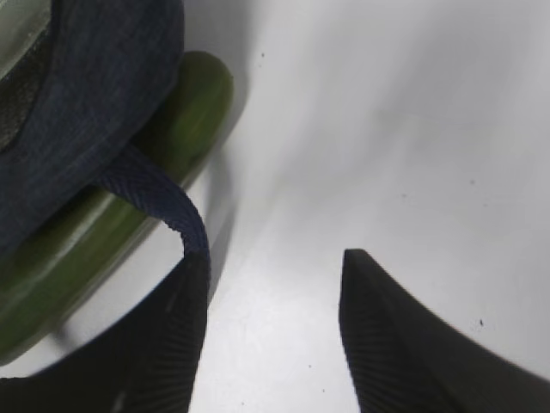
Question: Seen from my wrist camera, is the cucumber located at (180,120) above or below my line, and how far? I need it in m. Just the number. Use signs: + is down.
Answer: -0.030

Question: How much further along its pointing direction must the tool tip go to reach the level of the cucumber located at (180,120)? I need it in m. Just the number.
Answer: 0.062

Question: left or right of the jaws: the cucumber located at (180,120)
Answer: left

